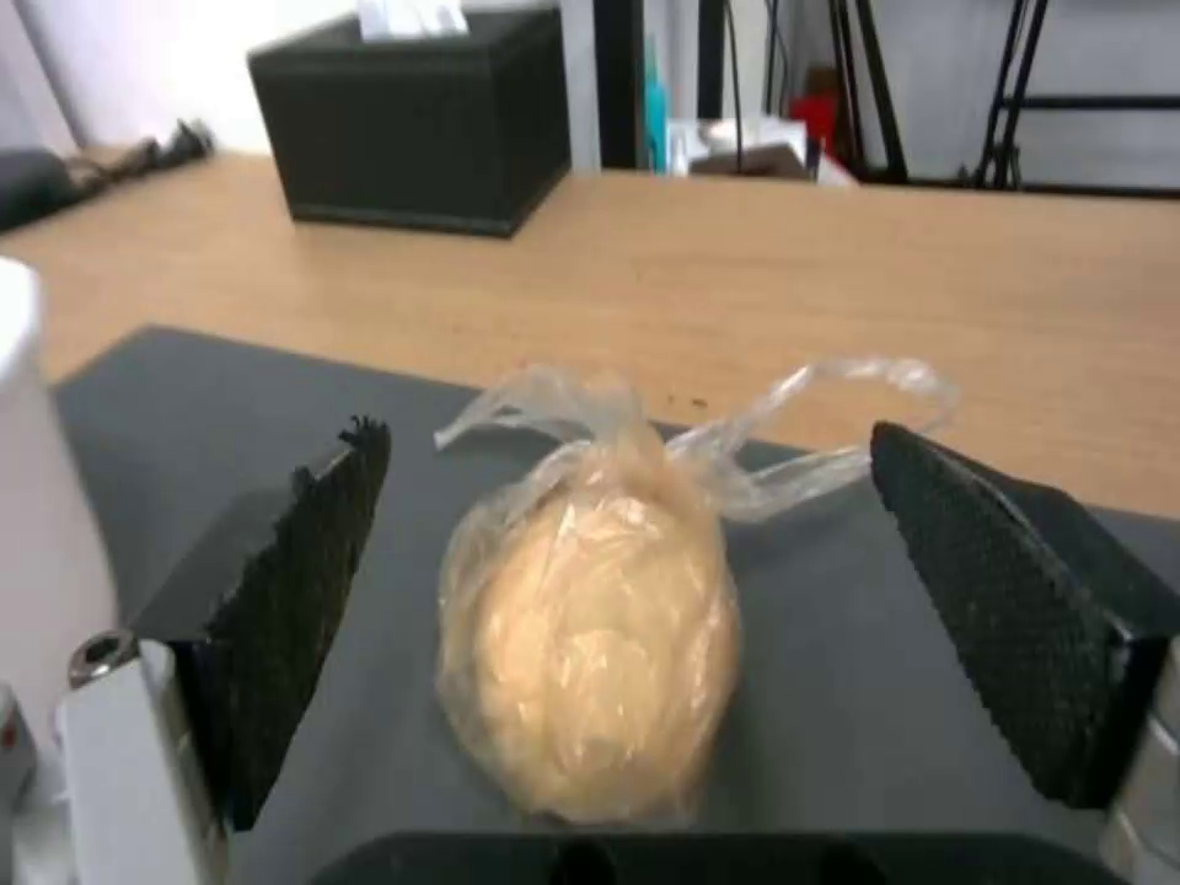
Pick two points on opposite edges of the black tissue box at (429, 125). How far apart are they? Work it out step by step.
Real span: about 22.4 cm
Opposite edges: (269, 133), (567, 119)
Span in the image = sqrt((567 - 269)^2 + (133 - 119)^2) = 298 px
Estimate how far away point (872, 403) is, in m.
0.26
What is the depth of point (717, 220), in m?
0.40
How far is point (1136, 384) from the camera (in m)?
0.25
